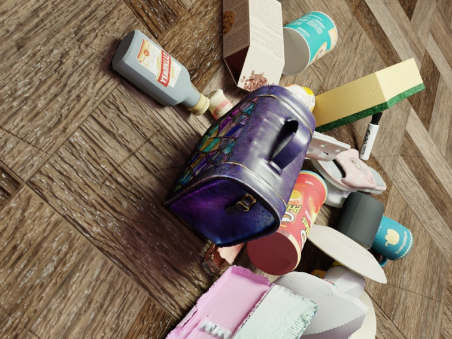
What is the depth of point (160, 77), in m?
0.830
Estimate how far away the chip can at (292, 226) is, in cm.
94.5
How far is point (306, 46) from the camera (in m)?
1.106
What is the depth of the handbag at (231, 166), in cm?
81.6
